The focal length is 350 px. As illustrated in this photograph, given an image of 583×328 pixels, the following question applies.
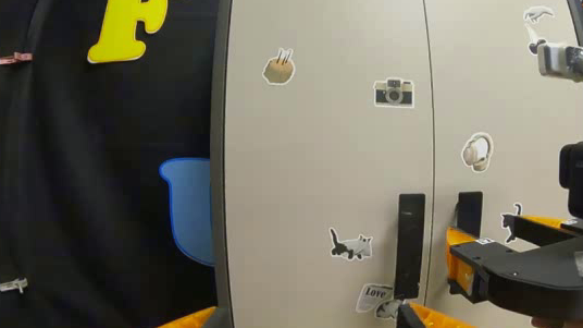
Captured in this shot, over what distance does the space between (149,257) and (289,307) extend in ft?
1.873

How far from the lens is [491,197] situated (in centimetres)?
42.4

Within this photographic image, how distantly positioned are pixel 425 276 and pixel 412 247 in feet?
0.263

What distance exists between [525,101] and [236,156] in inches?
16.50

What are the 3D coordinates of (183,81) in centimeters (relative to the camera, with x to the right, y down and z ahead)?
(-28.3, -24.0, 85.0)

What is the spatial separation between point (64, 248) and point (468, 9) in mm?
1129

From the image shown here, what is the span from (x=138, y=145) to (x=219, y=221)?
0.526m

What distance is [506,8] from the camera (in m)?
0.406

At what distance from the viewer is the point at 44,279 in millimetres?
781

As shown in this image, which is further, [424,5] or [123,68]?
[123,68]

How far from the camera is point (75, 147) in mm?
813

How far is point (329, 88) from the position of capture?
432mm

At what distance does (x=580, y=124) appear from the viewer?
0.407m

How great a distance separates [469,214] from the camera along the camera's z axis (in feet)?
1.363

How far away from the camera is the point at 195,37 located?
0.847 meters

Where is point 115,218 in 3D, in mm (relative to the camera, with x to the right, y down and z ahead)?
(-477, 171, 850)

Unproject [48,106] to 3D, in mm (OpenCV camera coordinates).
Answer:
(-681, -171, 786)

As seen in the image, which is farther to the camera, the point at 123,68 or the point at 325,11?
the point at 123,68

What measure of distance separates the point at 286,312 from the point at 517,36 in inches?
22.41

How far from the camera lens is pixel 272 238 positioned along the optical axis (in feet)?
1.462
